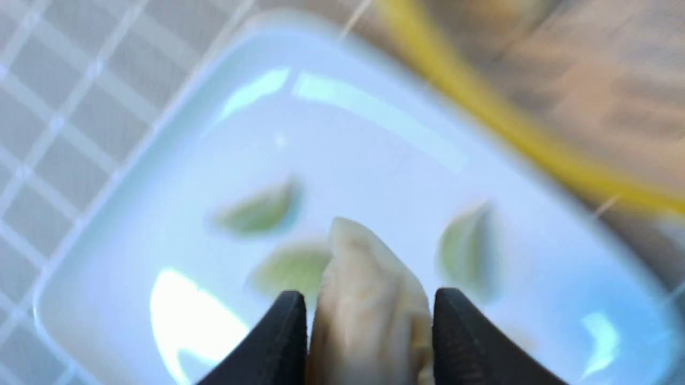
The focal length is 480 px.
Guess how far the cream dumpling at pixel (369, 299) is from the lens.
9.8 centimeters.
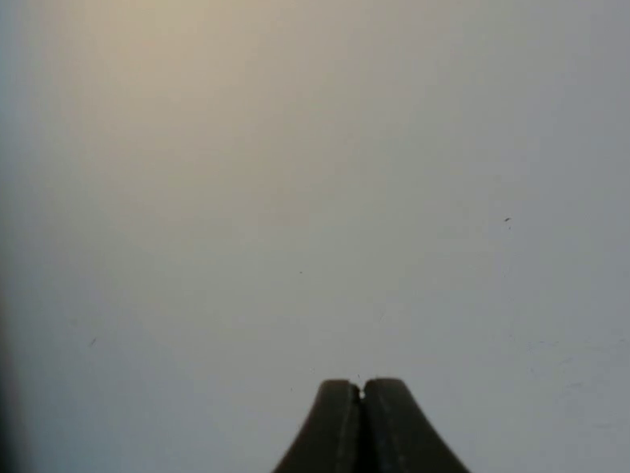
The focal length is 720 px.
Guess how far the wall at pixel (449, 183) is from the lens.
71.9 centimeters.
